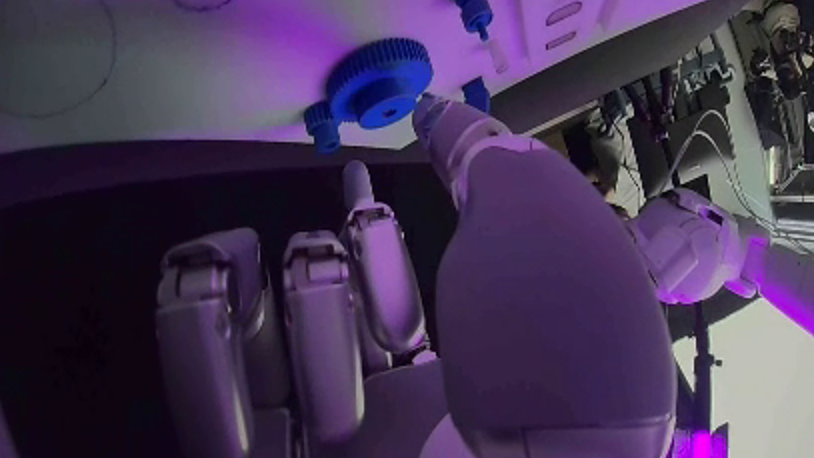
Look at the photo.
<question>How much is the width of the small blue gear at x=377, y=85? Report lengths in inches.</question>
<answer>2.2 in</answer>
